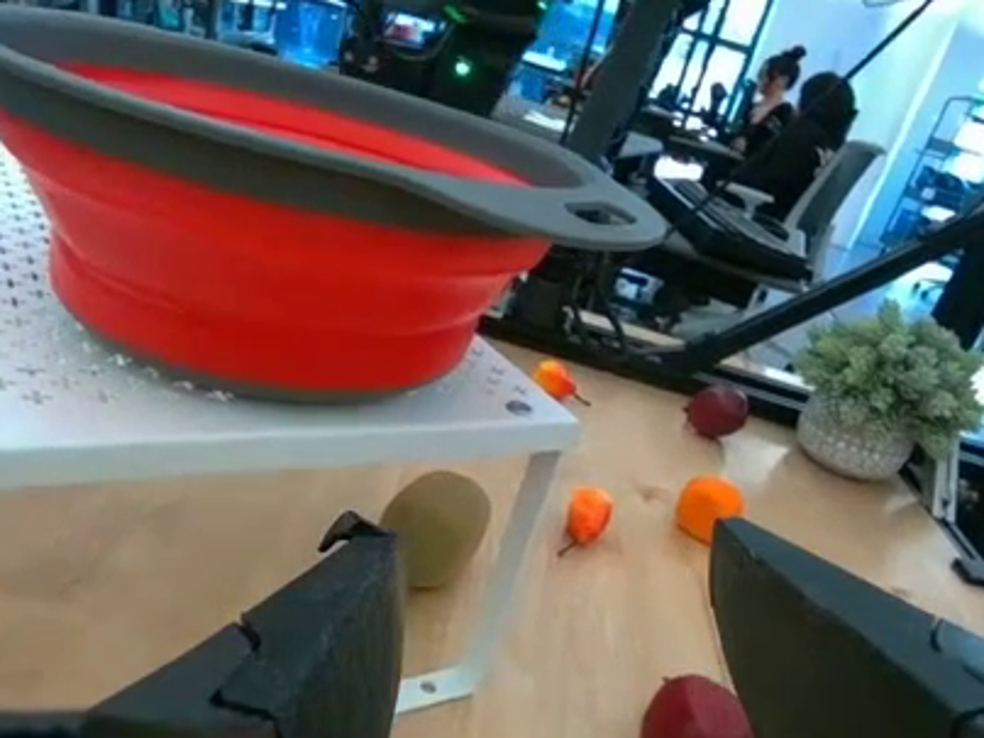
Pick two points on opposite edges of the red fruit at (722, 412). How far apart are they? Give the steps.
Real span ~ 5.0 cm
Edges: (687, 412), (748, 412)
Span in the image = 748 - 687 = 61 px
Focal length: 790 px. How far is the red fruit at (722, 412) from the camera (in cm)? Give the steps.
Distance = focal length * real span / span in the image = 790 * 5.0 / 61 = 64.8 cm
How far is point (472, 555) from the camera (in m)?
0.402
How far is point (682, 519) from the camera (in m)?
0.517
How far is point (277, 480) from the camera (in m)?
0.443
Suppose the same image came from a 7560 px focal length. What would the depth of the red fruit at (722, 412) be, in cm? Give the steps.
Distance = focal length * real span / span in the image = 7560 * 5.0 / 61 = 619.7 cm
